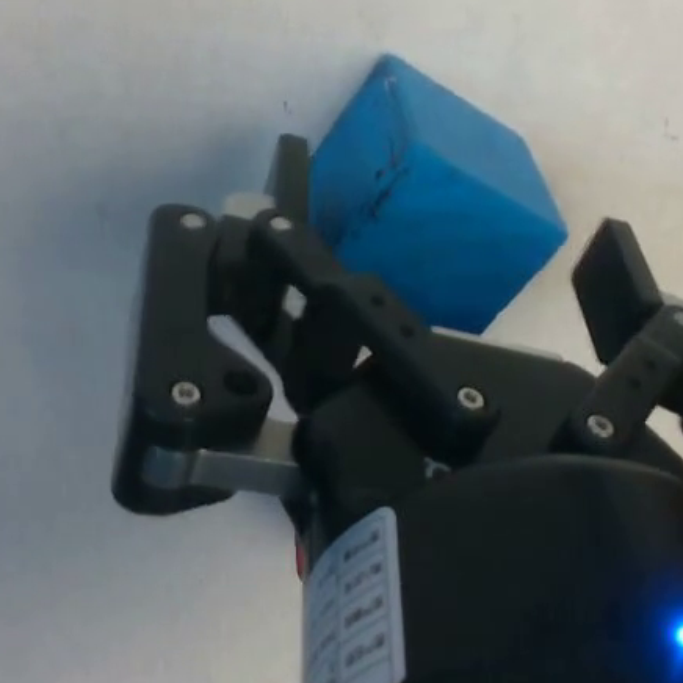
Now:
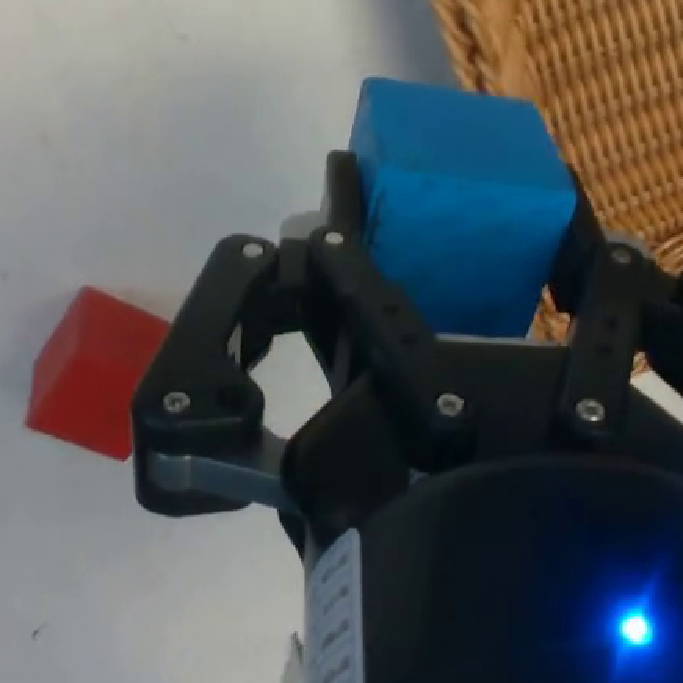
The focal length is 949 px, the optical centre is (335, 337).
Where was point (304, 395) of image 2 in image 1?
hidden
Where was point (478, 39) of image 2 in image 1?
out of view
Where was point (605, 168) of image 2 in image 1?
out of view
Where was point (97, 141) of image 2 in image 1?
hidden
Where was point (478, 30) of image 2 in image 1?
out of view
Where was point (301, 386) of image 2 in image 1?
hidden
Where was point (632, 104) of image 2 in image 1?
out of view
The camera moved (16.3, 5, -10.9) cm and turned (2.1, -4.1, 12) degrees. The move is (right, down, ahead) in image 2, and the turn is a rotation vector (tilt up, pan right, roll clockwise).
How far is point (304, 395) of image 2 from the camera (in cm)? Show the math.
In image 1: hidden, so can't triangulate
Depth ≈ 49.5 cm
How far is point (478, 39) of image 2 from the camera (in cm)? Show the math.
In image 1: out of view, so can't triangulate
Depth ≈ 33.4 cm
